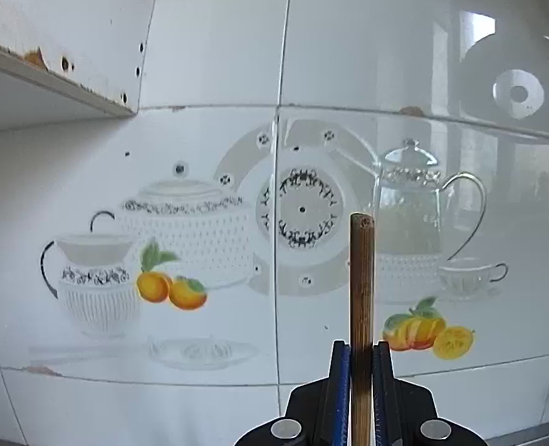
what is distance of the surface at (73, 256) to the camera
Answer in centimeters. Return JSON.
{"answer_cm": 32.7}
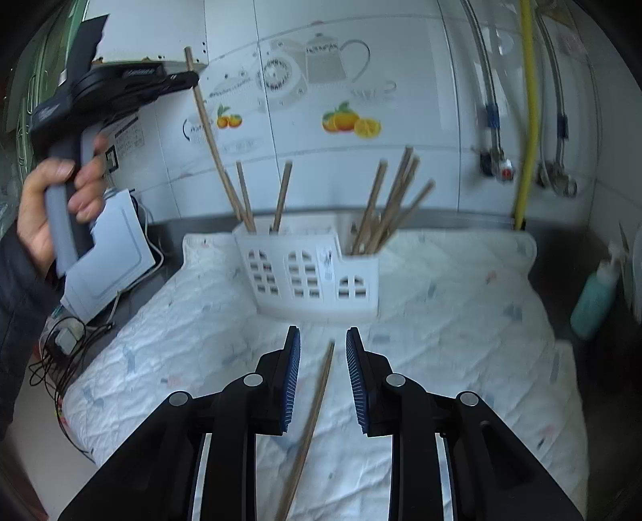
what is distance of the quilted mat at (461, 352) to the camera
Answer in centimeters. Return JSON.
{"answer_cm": 26.7}
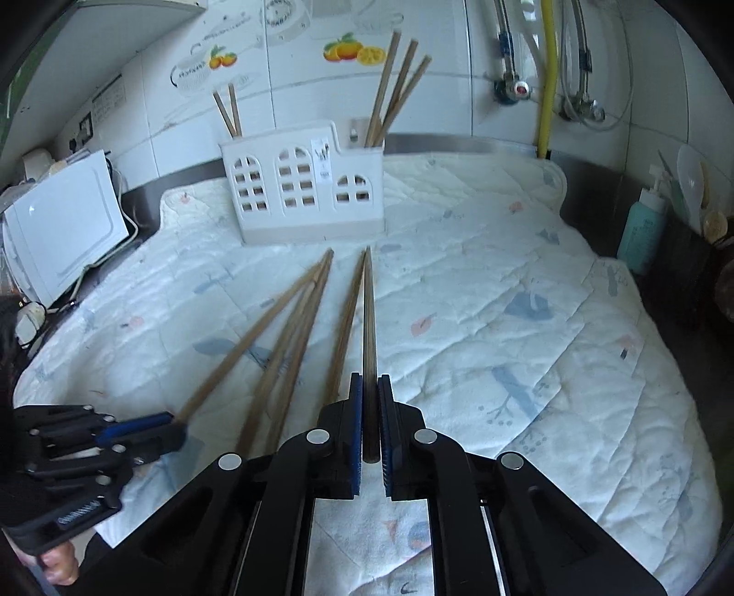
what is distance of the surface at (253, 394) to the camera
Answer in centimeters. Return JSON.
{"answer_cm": 16.7}
